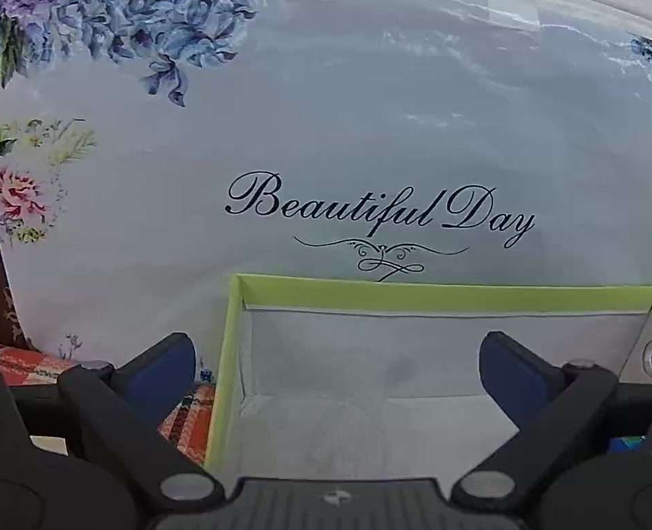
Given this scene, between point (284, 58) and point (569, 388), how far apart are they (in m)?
0.204

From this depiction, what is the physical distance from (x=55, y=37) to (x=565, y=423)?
0.279 meters

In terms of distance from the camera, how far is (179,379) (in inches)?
4.98

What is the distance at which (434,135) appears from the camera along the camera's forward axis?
25.4cm

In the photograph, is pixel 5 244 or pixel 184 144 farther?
pixel 5 244

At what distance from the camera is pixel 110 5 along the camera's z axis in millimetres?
220

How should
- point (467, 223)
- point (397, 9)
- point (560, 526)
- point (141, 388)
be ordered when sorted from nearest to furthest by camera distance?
point (560, 526)
point (141, 388)
point (397, 9)
point (467, 223)

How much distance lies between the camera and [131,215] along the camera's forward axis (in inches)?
10.74

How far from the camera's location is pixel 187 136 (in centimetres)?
25.2

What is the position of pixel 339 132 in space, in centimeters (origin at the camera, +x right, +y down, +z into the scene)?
(0.6, -6.7, 25.3)

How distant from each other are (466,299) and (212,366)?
167 millimetres

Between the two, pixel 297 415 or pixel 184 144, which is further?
pixel 297 415

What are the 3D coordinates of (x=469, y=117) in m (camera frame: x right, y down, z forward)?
(0.075, -0.075, 0.249)

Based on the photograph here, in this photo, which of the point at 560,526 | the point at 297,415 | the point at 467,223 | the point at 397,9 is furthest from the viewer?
the point at 297,415

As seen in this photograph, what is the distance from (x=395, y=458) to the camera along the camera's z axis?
283 mm

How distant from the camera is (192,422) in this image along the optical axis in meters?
0.291

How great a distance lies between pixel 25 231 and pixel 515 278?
30.2cm

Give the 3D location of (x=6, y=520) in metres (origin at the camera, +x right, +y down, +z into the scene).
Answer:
(-0.041, 0.034, 0.050)

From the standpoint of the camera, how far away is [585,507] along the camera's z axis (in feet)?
0.178

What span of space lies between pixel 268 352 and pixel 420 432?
10.5cm

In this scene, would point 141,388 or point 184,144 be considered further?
point 184,144

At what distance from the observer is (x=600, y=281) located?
0.975 feet

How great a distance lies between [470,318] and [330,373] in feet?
0.292
